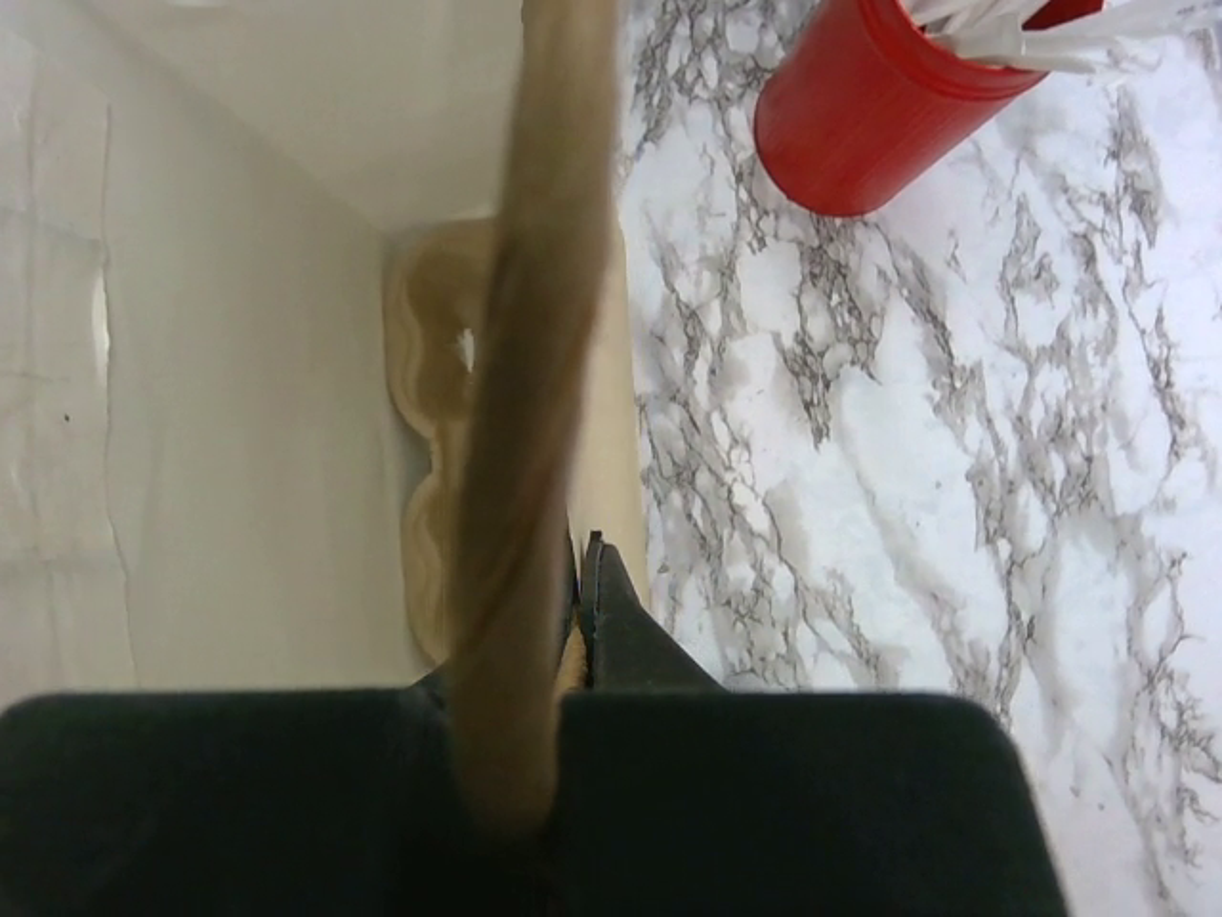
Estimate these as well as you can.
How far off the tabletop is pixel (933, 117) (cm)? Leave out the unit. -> 11.5
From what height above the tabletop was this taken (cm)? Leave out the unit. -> 42.3
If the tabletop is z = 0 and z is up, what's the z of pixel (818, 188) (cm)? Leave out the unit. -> 2.3
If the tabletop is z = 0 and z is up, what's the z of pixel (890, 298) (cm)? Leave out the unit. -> 0.0
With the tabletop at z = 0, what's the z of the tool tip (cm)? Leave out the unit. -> 27.4
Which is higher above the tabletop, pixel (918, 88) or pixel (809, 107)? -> pixel (918, 88)
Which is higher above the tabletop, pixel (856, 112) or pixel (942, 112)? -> pixel (942, 112)
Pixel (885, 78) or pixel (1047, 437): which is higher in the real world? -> pixel (885, 78)
